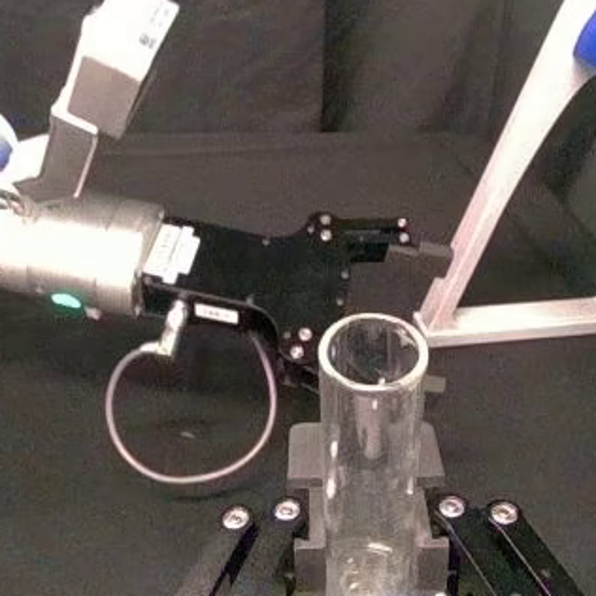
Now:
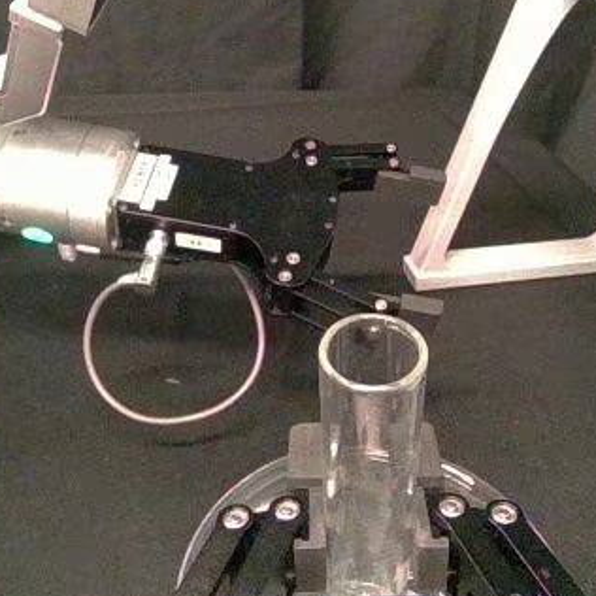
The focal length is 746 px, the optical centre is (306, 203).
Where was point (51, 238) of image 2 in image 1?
[79, 304]
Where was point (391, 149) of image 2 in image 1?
[402, 224]
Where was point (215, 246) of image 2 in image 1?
[232, 317]
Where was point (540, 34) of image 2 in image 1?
[550, 114]
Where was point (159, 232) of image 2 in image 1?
[180, 303]
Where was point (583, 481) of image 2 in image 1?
[577, 550]
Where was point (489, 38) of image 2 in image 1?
[505, 86]
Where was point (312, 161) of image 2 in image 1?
[326, 235]
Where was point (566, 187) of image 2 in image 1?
[576, 242]
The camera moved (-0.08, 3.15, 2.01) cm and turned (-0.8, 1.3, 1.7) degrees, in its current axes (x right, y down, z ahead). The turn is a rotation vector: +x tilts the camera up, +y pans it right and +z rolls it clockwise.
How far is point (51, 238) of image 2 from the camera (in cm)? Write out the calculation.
Same point in image 1: (79, 304)
Lens distortion: small
Corrected for the turn = (79, 304) rotated by (0.8, -1.3, -1.7) degrees = (64, 301)
Parallax in y = 301 - 238 = 63 px
Pixels from centre = 301 - 203 = 98 px
Depth = (focal length × move down - pixels from centre × move ahead) / parallax = (746 × 3.15 - 98 × 2.01) / 63 = (2349.9 - 196.98) / 63 = 2152.92 / 63 = 34.2 cm
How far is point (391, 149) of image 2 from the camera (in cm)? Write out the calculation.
Same point in image 1: (402, 224)
Lens distortion: small
Corrected for the turn = (402, 224) rotated by (0.8, -1.3, -1.7) degrees = (385, 211)
Parallax in y = 211 - 149 = 62 px
Pixels from centre = 211 - 203 = 8 px
Depth = (focal length × move down - pixels from centre × move ahead) / parallax = (746 × 3.15 - 8 × 2.01) / 62 = (2349.9 - 16.08) / 62 = 2333.82 / 62 = 37.6 cm
